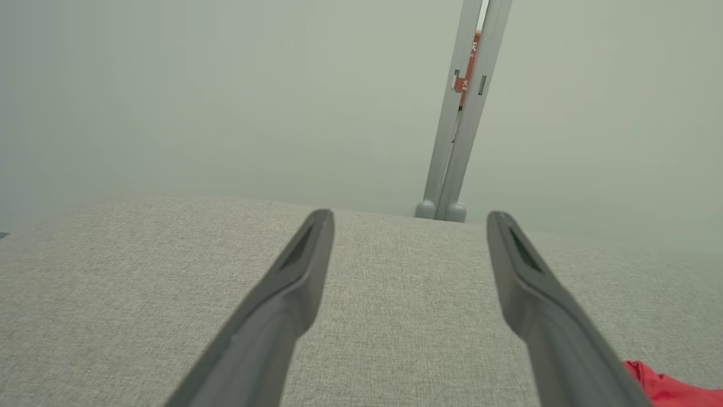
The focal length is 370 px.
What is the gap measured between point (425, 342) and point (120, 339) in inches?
7.73

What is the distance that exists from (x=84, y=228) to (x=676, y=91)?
0.918 m

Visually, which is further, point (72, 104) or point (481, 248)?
point (72, 104)

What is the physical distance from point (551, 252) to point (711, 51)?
22.71 inches

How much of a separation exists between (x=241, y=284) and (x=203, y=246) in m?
0.070

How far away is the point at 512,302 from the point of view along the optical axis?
7.9 centimetres

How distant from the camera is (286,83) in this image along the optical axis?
652 mm

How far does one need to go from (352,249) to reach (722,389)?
30.0 cm

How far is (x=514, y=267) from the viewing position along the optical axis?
0.079 meters

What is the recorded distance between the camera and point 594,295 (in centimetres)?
32.0

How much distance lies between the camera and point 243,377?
6.5cm

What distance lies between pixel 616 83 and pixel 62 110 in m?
0.988

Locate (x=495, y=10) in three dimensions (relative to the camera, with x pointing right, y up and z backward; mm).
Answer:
(219, 317, -587)

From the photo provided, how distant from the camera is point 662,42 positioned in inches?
23.48

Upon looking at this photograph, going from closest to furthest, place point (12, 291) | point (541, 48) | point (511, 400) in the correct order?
point (511, 400)
point (12, 291)
point (541, 48)

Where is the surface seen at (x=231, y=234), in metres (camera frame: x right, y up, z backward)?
(-0.120, -0.029, -0.362)

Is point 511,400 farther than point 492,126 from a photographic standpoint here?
No

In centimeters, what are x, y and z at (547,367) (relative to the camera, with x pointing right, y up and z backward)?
(3.5, -3.1, -6.6)

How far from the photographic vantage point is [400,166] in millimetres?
722

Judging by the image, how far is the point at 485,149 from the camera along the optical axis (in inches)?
27.63

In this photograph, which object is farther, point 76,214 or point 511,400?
point 76,214

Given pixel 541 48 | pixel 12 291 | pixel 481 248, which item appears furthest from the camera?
pixel 541 48

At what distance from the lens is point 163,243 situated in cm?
34.0
